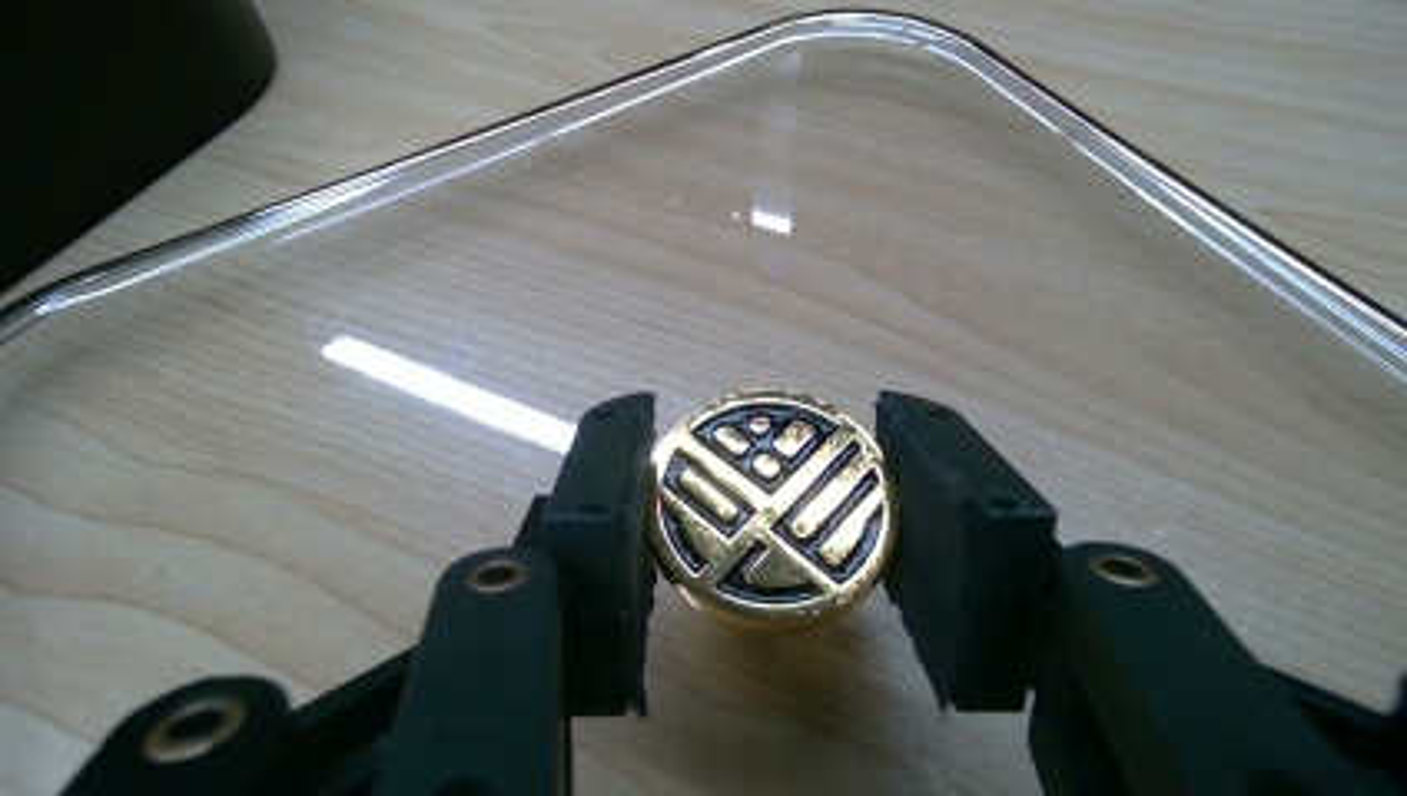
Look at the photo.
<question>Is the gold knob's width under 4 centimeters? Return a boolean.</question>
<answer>true</answer>
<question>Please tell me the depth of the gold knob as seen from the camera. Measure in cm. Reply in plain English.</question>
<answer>Roughly 8.5 centimeters from the viewpoint.</answer>
